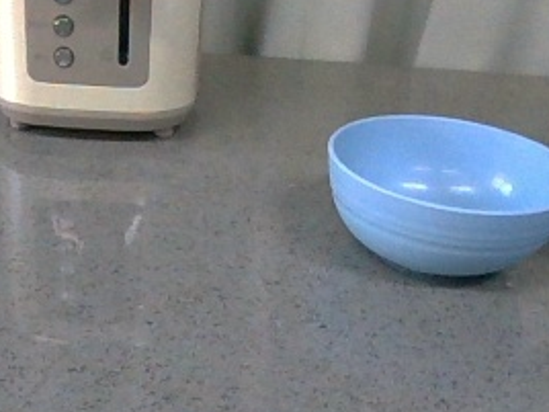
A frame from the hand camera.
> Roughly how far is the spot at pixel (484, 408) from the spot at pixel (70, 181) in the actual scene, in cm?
about 30.1 centimetres
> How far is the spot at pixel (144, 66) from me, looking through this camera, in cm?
about 56.1 centimetres
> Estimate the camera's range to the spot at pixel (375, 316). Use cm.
about 41.4 centimetres
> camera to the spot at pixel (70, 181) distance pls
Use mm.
about 531 millimetres
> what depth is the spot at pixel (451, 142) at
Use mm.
about 520 millimetres
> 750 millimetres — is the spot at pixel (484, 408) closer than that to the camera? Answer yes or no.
yes
